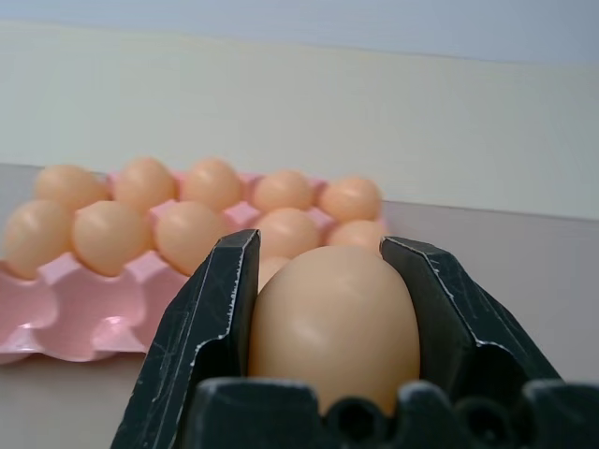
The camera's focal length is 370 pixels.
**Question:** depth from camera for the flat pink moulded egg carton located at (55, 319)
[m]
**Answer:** 0.176 metres

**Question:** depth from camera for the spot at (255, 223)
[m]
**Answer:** 0.223 metres

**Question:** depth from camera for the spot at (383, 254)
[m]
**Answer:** 0.097 metres

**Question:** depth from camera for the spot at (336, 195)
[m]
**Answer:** 0.236 metres

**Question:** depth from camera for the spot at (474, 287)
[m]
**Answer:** 0.069 metres

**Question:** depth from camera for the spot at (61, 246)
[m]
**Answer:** 0.197 metres

